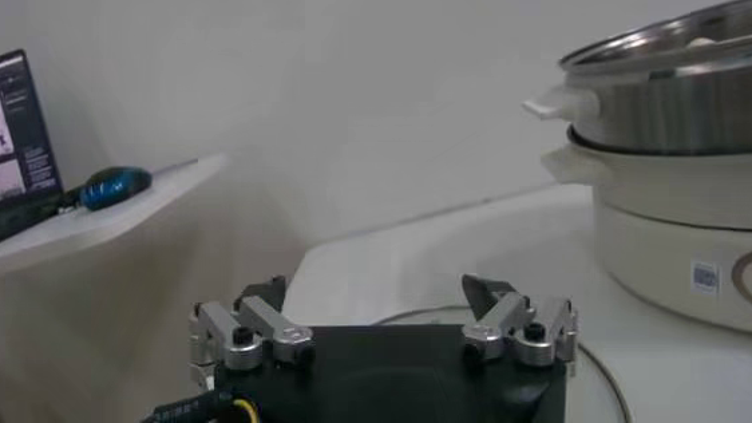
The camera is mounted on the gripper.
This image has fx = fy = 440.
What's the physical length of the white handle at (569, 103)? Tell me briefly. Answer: It's about 2.4 inches long.
